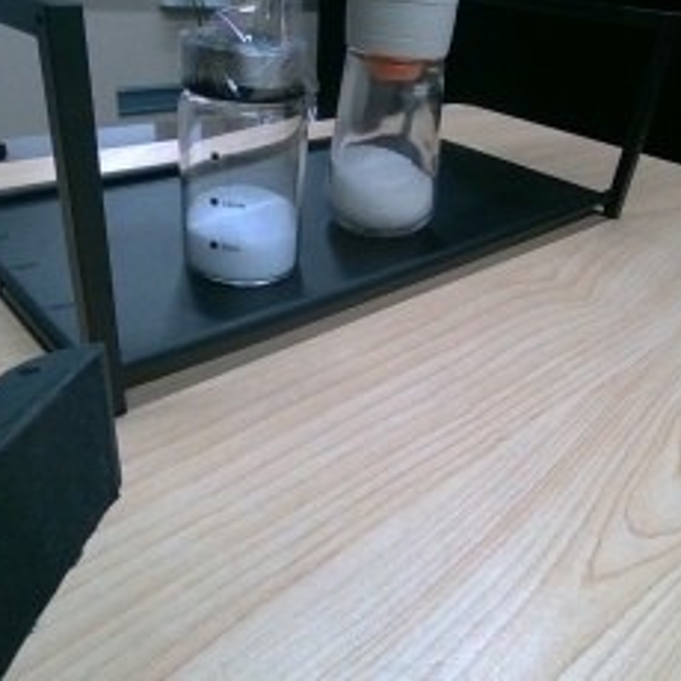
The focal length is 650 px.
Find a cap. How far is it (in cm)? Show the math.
Location: (398, 10)
Endpoints: (347, 14), (454, 14)
Apparent span = 454 - 347 = 107 px
True span: about 6.3 cm
Distance from the camera = focal length * true span / apparent span = 650 * 6.3 / 107 = 38.3 cm
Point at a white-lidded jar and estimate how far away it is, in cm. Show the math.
Location: (359, 193)
Endpoints: (340, 96), (440, 108)
Apparent span = sqrt((440 - 340)^2 + (108 - 96)^2) = 101 px
True span: about 6.5 cm
Distance from the camera = focal length * true span / apparent span = 650 * 6.5 / 101 = 41.8 cm
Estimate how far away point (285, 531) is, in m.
0.238
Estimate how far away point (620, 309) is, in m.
0.406
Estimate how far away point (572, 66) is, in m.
1.074
